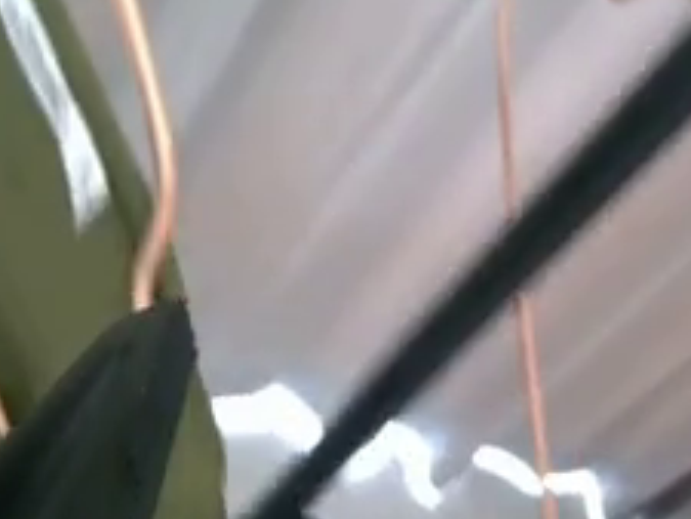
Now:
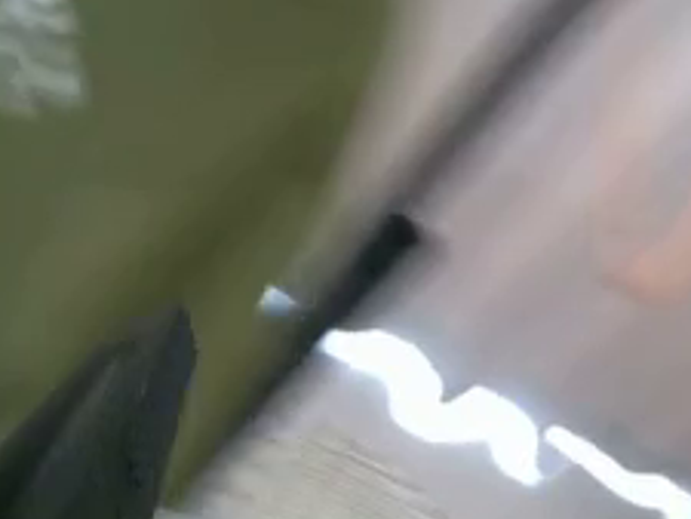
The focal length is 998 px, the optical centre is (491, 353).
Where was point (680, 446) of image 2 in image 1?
[596, 442]
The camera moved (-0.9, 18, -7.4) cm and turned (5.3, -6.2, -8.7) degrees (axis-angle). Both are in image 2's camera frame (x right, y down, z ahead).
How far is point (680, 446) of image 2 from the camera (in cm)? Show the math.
In image 1: (596, 442)
Lens distortion: small
With the camera's turn undone = (596, 442) rotated by (-5.3, 6.2, 8.7) degrees = (686, 562)
Disparity in y = 562 - 446 = 116 px
Pixels from centre = 562 - 353 = 209 px
Depth = (focal length · move down - pixels from centre · move ahead) / disparity = (998 · 18 - 209 · (-7.4)) / 116 = (17964 - (-1546.6)) / 116 = 19510.6 / 116 = 168.2 cm
